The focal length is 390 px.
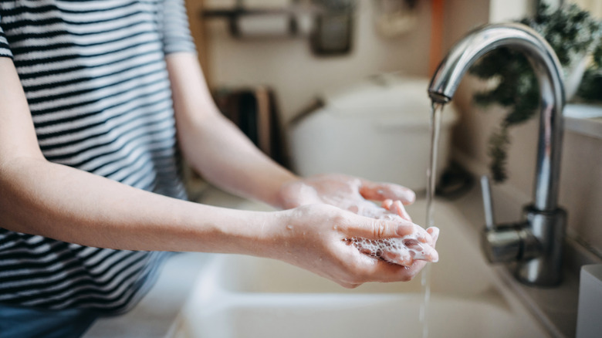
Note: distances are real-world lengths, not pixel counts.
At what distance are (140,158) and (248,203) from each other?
43 cm

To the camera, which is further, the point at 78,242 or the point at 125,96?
the point at 125,96

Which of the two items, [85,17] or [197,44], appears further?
[197,44]

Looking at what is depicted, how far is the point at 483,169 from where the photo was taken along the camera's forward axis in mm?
951

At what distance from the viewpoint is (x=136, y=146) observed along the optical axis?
1.88ft

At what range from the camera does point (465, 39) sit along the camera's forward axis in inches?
16.9

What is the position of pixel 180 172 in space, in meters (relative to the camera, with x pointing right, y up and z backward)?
(-0.22, -0.01, -0.70)

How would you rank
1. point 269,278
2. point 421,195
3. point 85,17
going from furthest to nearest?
point 421,195, point 269,278, point 85,17

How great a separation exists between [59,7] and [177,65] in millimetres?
218

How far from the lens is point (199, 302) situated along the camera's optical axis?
595 millimetres

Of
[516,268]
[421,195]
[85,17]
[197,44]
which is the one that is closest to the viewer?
[85,17]

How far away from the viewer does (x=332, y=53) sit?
127cm

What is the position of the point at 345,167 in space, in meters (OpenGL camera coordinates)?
(0.11, 0.00, -0.98)

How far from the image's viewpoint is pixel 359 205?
0.48 metres

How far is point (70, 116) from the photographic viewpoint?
1.55 feet

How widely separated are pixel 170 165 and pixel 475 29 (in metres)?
0.50

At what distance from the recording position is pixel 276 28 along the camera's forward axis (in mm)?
1201

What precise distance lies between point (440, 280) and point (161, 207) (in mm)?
604

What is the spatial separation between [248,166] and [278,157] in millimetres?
623

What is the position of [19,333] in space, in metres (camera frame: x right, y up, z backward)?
(-0.35, -0.21, -0.48)

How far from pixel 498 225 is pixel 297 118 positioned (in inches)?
24.3

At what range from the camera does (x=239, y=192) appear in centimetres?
62

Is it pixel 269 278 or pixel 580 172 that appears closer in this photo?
pixel 580 172
